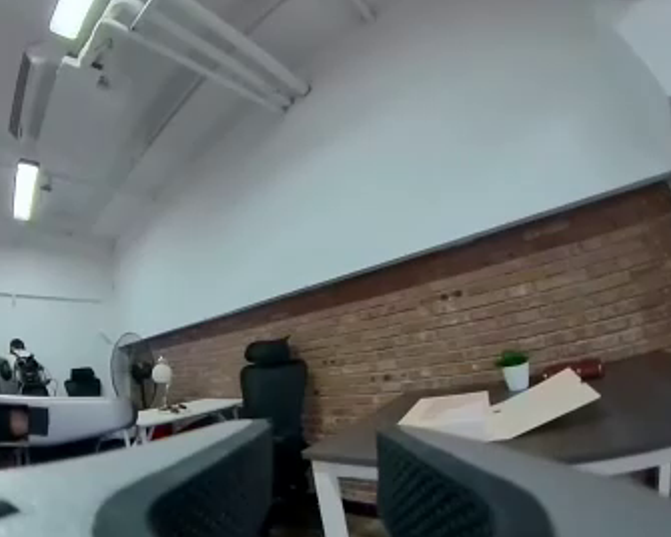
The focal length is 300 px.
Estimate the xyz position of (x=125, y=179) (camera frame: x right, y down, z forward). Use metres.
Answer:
(-2.316, -1.000, 2.898)

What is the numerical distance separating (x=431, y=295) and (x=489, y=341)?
14.27 inches

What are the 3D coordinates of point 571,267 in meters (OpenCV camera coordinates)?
(1.033, -0.011, 1.134)

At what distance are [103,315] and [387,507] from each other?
482.8 centimetres

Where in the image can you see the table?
(663, 409)

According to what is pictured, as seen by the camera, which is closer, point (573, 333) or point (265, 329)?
point (573, 333)

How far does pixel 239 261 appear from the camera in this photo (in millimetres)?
2185

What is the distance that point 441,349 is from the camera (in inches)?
56.13

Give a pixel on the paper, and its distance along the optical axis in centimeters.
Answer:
(449, 409), 93.9 centimeters

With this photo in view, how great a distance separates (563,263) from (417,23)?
1629mm

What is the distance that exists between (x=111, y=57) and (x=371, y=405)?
9.896 ft

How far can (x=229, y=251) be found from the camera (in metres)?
2.27

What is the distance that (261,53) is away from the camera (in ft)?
5.50

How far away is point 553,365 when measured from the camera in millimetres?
1071

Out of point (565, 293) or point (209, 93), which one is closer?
point (565, 293)

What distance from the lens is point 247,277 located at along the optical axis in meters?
2.11

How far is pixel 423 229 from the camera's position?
141.9cm

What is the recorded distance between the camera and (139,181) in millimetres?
3000
